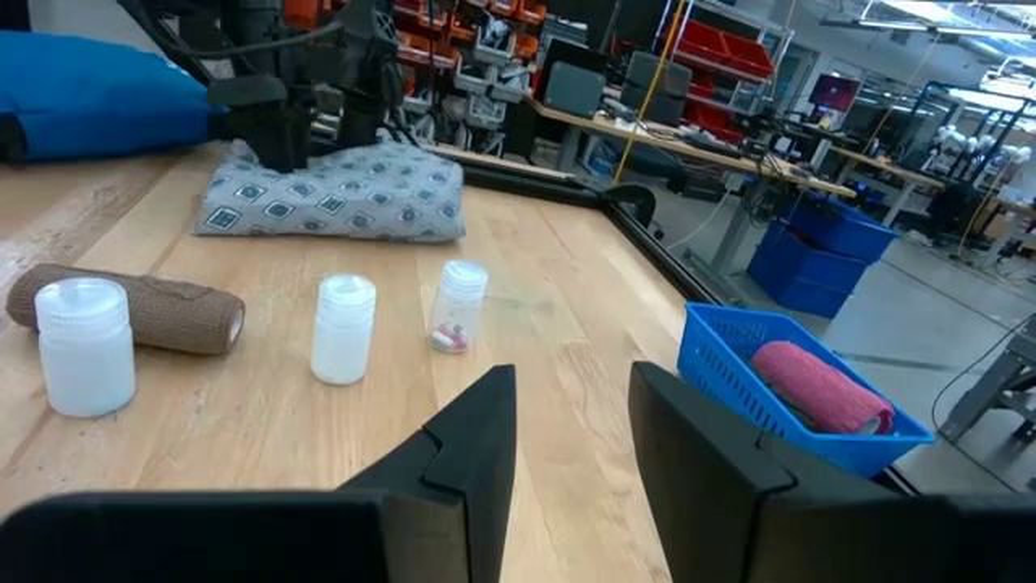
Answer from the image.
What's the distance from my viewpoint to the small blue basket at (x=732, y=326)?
approx. 17 inches
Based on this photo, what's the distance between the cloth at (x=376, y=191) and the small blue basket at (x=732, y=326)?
approx. 13 inches
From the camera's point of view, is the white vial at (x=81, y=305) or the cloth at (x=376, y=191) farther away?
the cloth
